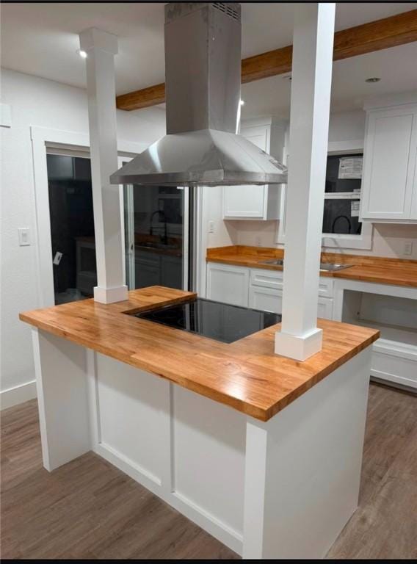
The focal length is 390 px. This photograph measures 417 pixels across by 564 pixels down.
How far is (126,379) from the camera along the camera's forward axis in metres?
2.06

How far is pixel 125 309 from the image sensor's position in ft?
7.43

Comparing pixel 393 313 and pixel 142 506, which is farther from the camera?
pixel 393 313

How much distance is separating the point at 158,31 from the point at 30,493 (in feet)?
8.32

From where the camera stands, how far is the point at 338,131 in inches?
146

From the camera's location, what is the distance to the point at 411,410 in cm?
289

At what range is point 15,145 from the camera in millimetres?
2697

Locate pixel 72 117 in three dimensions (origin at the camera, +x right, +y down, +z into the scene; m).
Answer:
(-1.06, -1.28, 3.01)

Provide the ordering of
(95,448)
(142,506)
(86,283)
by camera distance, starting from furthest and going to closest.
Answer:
(86,283) → (95,448) → (142,506)

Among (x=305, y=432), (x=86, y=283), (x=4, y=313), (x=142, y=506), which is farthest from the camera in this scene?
(x=86, y=283)

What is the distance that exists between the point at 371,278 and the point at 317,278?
177 centimetres

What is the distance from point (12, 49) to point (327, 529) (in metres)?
3.04

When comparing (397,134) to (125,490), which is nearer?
(125,490)

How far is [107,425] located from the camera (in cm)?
229

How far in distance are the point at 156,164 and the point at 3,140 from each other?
1.54 m

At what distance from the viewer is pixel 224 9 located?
1742mm

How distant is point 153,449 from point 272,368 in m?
0.94

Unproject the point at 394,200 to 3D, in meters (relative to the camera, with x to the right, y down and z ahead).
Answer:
(1.54, -0.67, 3.21)

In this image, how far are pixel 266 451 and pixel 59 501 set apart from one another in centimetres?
137

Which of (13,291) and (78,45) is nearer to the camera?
(78,45)

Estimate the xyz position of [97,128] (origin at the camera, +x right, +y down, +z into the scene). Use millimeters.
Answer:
(-633, -876, 2199)

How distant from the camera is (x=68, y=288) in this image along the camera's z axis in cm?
331

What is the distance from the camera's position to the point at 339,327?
6.12 feet
